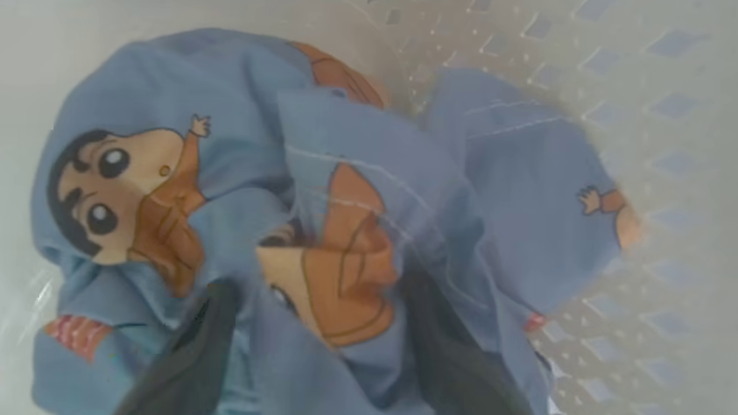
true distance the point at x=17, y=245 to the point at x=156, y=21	79 mm
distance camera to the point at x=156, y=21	117 mm
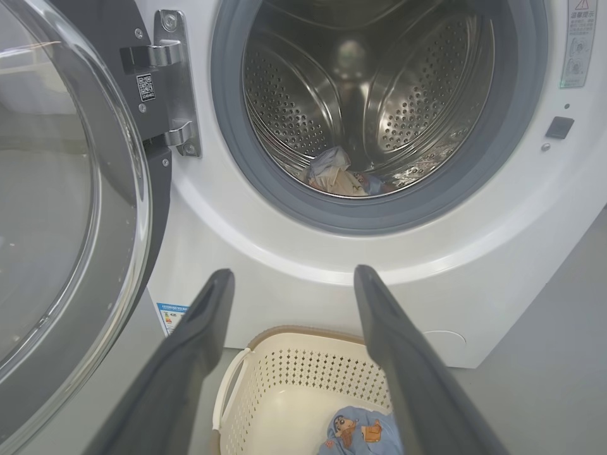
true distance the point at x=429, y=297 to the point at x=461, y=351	161 mm
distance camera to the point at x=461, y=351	538 mm
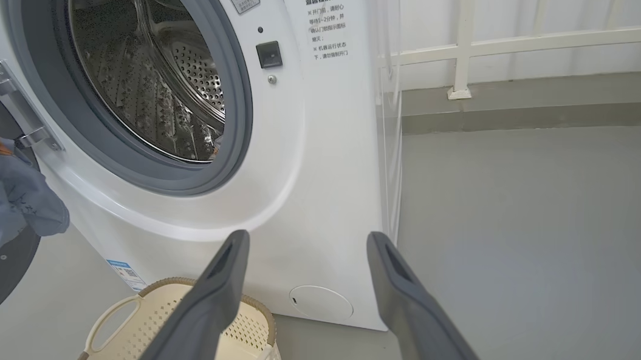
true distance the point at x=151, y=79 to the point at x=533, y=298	807 mm
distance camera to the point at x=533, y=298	509 mm
